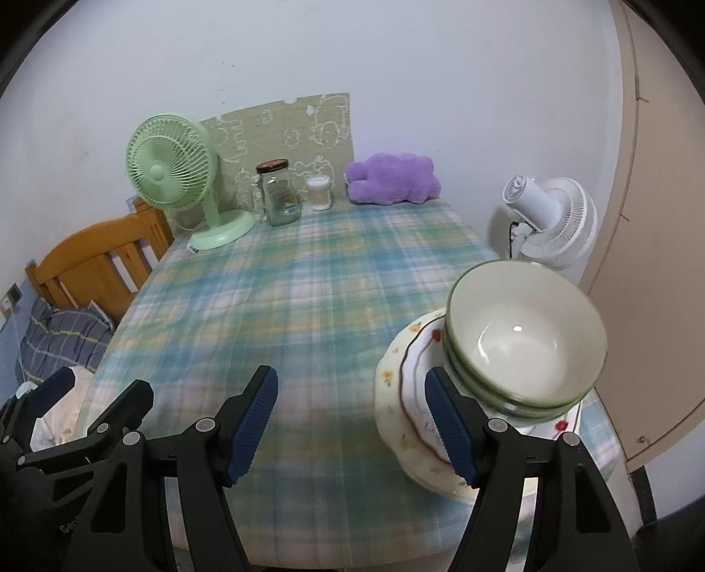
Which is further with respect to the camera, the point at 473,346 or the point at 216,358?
the point at 216,358

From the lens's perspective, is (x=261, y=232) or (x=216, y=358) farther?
(x=261, y=232)

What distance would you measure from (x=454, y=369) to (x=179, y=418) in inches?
11.54

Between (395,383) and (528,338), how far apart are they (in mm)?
122

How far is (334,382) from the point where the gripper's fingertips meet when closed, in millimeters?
160

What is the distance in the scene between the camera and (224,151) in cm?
55.9

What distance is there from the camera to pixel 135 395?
4.07 inches

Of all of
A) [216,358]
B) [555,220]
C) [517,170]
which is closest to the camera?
[216,358]

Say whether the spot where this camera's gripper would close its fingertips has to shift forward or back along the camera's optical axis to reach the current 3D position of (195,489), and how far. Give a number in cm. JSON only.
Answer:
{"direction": "back", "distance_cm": 8.2}

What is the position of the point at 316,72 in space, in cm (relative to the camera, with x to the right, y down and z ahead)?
(-8.1, -53.5, 46.1)

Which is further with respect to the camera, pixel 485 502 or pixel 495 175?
pixel 495 175

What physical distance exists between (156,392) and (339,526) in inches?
10.72

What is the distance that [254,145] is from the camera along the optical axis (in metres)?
0.56

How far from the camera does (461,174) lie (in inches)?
26.36

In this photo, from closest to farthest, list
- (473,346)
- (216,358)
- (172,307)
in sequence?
(473,346) → (216,358) → (172,307)

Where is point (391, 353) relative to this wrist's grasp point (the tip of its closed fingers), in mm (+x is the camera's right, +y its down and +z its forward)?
(38, 13, 125)

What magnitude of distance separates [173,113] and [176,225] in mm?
417

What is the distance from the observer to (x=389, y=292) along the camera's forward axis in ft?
1.25

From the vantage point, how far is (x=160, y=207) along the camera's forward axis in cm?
44.7

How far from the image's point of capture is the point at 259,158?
59.0 cm

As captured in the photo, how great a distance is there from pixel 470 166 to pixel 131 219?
39.32 inches

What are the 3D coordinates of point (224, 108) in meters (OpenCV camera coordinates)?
(-0.307, -0.471, 0.482)

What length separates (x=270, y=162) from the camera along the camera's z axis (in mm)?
518

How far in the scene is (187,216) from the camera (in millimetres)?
652

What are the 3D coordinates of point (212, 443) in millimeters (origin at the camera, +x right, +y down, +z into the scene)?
(-42, 43, 66)

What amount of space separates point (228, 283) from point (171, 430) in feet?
0.87

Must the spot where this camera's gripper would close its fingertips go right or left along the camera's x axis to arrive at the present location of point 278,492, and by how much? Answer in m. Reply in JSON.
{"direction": "left", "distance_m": 0.065}
